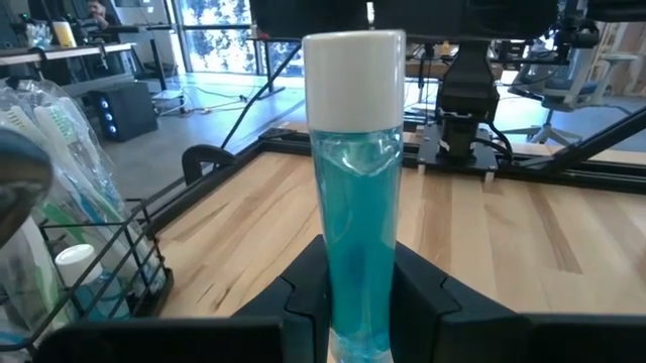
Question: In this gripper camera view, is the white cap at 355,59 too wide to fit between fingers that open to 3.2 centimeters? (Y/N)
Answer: N

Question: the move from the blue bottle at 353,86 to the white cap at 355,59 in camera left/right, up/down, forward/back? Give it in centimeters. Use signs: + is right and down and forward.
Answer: [+0.0, -0.4, -0.2]

